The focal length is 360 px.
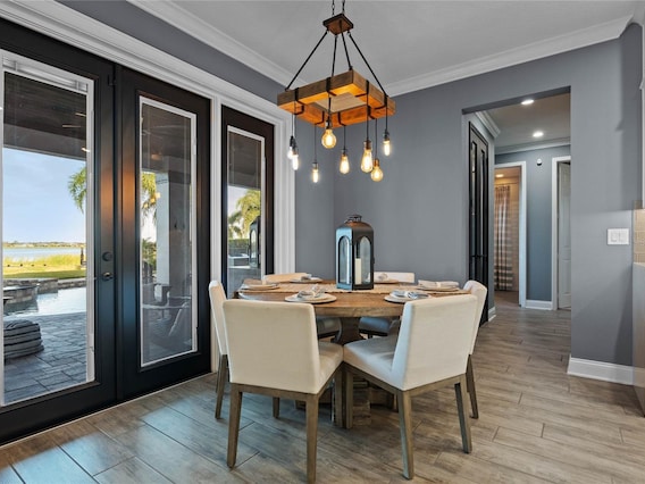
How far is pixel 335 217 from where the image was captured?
4.50 m

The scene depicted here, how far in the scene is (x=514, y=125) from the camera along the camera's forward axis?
5272 mm

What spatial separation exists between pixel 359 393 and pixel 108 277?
5.79 feet

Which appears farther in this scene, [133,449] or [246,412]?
[246,412]

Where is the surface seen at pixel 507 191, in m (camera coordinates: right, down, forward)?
(3.94, -1.08, 7.78)

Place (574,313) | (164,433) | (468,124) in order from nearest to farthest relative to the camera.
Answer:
1. (164,433)
2. (574,313)
3. (468,124)

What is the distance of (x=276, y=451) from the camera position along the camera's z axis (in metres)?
1.88

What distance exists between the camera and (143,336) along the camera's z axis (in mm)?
2583

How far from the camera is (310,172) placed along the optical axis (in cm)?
412

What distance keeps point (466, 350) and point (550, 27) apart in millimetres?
2784

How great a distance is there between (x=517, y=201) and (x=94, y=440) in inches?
318

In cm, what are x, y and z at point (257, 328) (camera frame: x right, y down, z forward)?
(-30, 40, 165)

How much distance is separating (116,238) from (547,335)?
4590 millimetres

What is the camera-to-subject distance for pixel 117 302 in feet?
7.85

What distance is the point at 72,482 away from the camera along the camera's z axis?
1.64 metres

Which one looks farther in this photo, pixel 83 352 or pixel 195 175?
pixel 195 175

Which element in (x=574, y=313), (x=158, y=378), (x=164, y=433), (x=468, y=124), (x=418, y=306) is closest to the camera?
(x=418, y=306)

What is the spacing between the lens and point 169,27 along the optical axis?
105 inches

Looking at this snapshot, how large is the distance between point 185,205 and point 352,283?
151 centimetres

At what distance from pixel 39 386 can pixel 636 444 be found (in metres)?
3.35

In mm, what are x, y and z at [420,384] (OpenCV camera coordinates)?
(470, 683, 1738)

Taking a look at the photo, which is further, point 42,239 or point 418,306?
point 42,239

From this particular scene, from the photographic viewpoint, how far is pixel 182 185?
2865 millimetres
